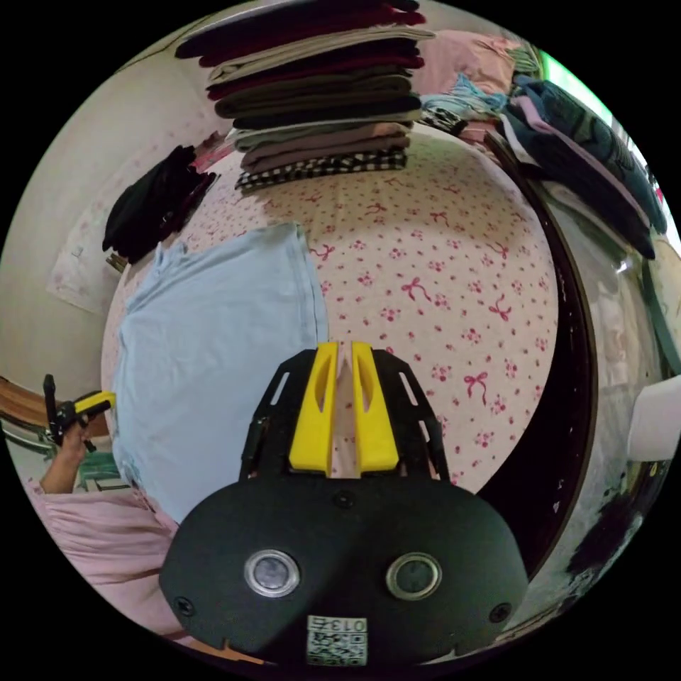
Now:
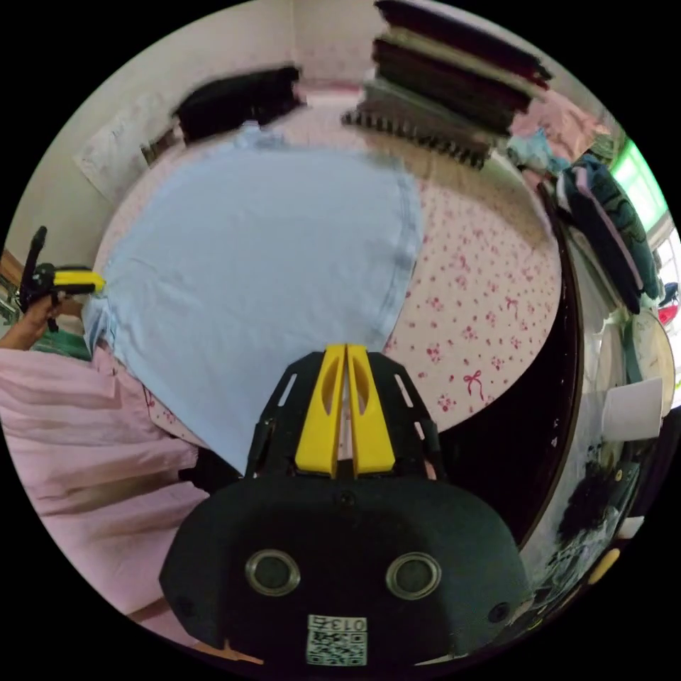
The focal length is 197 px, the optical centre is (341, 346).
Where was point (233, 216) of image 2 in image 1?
[172, 374]
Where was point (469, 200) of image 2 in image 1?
[395, 230]
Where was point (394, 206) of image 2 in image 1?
[294, 310]
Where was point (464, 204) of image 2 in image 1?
[386, 244]
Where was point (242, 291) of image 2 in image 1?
[199, 457]
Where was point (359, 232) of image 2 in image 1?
[261, 374]
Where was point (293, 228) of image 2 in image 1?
[211, 386]
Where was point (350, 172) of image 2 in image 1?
[247, 273]
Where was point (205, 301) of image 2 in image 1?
[183, 464]
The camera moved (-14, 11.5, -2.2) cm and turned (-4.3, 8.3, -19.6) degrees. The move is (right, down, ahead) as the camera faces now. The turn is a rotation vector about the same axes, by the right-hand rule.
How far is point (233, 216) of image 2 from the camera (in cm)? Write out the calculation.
Match in image 1: (172, 374)
Lens distortion: too large to triangulate
Depth by eye ≈ 22.2 cm
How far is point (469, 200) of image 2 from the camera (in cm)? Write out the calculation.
Match in image 1: (395, 230)
Lens distortion: too large to triangulate
Depth by eye ≈ 24.9 cm
